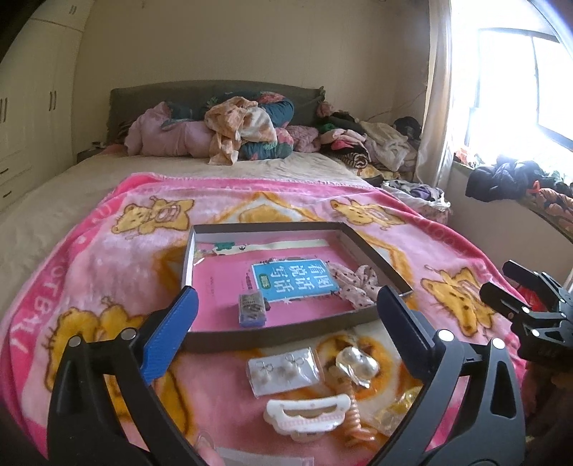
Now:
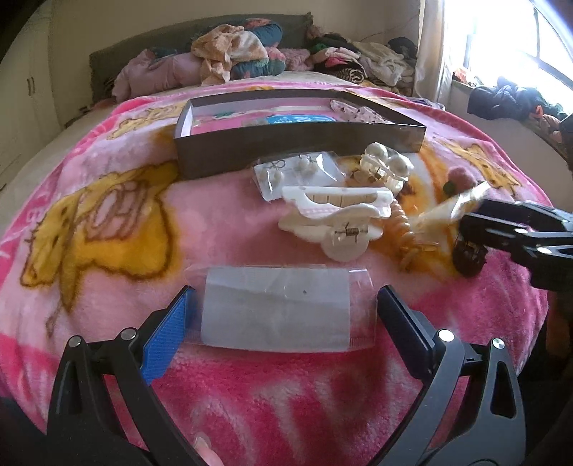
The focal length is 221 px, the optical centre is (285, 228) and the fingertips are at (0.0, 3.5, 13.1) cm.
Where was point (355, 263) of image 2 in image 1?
[312, 444]
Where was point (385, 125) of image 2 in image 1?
[369, 309]
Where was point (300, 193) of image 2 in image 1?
[279, 409]
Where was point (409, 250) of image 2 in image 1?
[352, 439]
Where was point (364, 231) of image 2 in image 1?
[320, 431]
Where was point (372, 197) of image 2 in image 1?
[333, 407]
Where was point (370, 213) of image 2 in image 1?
[326, 426]
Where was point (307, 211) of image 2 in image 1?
[282, 424]
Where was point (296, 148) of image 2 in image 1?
[285, 337]
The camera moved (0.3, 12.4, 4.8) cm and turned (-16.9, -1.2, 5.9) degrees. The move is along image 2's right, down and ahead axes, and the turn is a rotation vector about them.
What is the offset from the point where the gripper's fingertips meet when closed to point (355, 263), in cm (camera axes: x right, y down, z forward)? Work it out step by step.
Same point in image 1: (312, 444)
Lens distortion: too large to triangulate
Depth by eye: about 12.5 cm
Right of the camera: about 4.1 cm
Down from the camera: about 2.1 cm
Offset = (right, down, depth) - fingertips = (4.1, 2.1, 12.5) - (0.0, 3.5, 13.1) = (4.1, -1.4, -0.6) cm
Between the fingers? maybe
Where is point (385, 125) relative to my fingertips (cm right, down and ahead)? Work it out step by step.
Same point in image 1: (369, 309)
Lens distortion: too large to triangulate
Depth by eye: about 20.6 cm
Right of the camera: about 10.9 cm
Down from the camera: about -11.2 cm
Offset = (right, down, depth) - fingertips = (10.9, -11.2, 20.6) - (0.0, 3.5, 13.1) = (10.9, -14.7, 7.5) cm
Between the fingers? no
